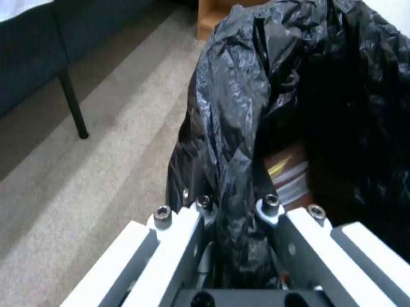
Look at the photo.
Is the black liner located at (239, 128) out past 200 millimeters from the camera? No.
Depth reading at the spot at pixel (380, 29) (millimetres)? Approximately 155 millimeters.
What is the distance between the camera and the spot at pixel (228, 92) (millimetres)? Approximately 113 millimeters.
The spot at pixel (118, 193) or the spot at pixel (113, 62), farther from camera? The spot at pixel (113, 62).
The spot at pixel (249, 87) and the spot at pixel (120, 70): how much farther off is the second one (millimetres)? Approximately 753 millimeters.
the depth at the spot at pixel (113, 84) (millimetres)? Approximately 812 millimeters.
